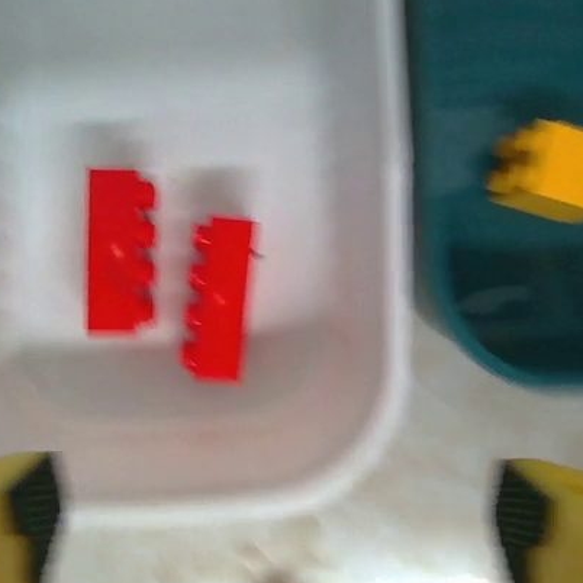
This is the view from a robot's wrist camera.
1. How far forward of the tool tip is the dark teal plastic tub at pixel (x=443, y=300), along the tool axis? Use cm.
10.4
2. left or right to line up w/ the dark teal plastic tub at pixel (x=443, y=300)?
right
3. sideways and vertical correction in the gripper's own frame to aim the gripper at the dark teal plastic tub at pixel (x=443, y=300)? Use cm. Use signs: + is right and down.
[5.7, 2.2]
